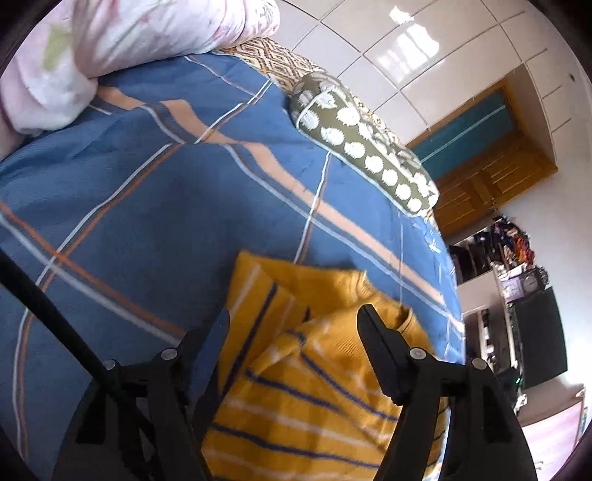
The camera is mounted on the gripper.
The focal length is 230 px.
* **pixel (237,350) depth:** 15 cm.
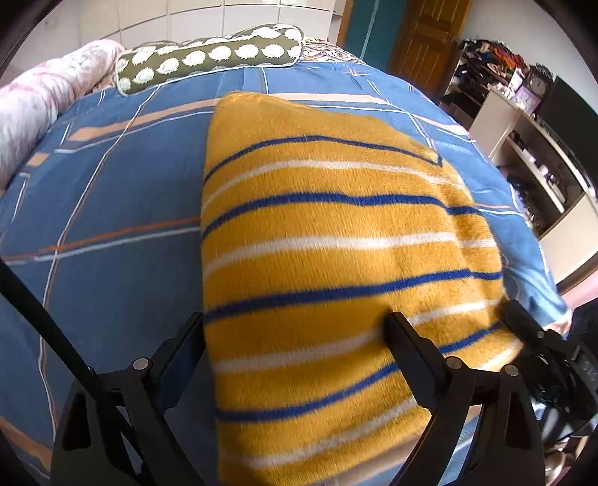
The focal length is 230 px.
* **the blue plaid bedspread near (111,209) depth:** 16 cm.
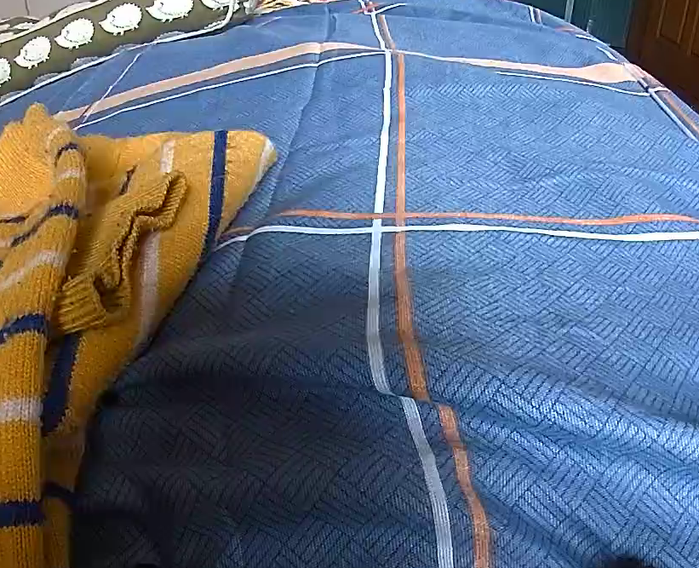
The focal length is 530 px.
* **pixel (694,543) depth:** 8 cm.
